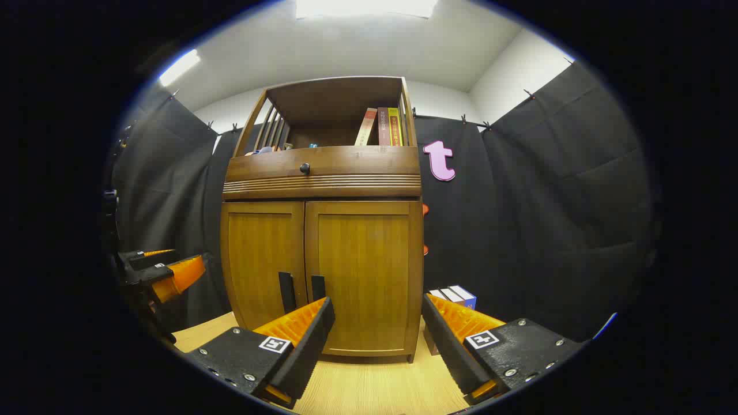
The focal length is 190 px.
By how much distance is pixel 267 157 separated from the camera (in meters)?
0.454

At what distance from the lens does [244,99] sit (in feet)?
4.133

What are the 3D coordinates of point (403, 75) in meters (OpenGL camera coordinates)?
(0.393, 1.861, -1.599)

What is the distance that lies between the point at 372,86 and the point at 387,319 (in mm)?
918

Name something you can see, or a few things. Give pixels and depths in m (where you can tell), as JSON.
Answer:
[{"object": "floor", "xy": [369, 385]}, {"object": "shoe cabinet", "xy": [323, 231], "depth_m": 0.428}]

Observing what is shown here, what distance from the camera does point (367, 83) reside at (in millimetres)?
576

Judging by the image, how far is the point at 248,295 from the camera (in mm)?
400

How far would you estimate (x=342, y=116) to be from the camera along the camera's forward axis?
81.1 centimetres

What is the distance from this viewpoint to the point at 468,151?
3.230 feet

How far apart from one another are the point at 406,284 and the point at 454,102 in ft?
6.988

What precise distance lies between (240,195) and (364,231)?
1.234 feet

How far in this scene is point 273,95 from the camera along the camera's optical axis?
1.903 feet

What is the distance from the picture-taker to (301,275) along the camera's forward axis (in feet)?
1.349

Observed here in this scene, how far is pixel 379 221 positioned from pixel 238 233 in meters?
0.400

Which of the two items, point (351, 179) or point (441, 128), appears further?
point (441, 128)

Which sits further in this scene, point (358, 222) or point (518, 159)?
point (518, 159)

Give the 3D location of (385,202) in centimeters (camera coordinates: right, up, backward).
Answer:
(3.5, 2.5, -43.6)
